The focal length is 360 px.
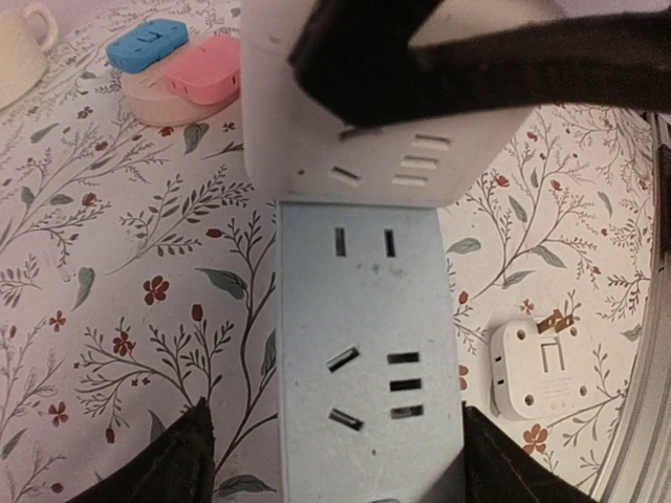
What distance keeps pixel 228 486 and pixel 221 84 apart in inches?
9.14

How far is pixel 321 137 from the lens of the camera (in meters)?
0.06

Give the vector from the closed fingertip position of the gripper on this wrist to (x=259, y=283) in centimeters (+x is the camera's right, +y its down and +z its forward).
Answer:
(-4.0, -3.2, 9.7)

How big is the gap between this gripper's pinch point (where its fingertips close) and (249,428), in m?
0.08

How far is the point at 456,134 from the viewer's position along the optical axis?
0.06 m

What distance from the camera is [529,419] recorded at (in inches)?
6.36

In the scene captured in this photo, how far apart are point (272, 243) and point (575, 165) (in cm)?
27.4

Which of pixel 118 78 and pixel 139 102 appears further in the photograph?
pixel 118 78

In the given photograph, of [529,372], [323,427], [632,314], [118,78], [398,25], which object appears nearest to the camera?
[398,25]

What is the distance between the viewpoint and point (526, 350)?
16.6cm

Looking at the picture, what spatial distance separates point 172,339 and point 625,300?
305mm

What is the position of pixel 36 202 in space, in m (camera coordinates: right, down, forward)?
(-0.221, -0.033, 0.203)

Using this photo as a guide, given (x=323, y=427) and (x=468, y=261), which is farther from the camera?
(x=468, y=261)

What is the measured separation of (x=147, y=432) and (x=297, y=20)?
0.599ft

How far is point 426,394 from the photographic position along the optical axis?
0.240ft

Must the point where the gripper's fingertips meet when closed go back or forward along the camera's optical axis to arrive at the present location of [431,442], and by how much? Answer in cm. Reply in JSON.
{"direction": "back", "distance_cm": 2.5}

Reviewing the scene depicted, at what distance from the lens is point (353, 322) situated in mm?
77

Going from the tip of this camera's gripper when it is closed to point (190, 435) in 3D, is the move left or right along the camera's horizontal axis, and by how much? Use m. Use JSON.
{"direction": "left", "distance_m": 0.036}

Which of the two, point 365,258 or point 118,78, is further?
point 118,78

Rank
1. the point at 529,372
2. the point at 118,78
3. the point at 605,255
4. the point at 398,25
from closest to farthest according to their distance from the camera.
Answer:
the point at 398,25
the point at 529,372
the point at 605,255
the point at 118,78

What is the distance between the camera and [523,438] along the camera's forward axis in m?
0.16

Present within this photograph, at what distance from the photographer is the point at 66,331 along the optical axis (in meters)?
0.16

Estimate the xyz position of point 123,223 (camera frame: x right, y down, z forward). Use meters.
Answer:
(-0.133, -0.015, 0.201)

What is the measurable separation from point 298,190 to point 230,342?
121mm

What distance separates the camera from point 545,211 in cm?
23.6

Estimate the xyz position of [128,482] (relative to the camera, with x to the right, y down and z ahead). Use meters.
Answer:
(-0.041, 0.048, 0.054)

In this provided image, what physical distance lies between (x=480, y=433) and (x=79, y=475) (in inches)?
7.46
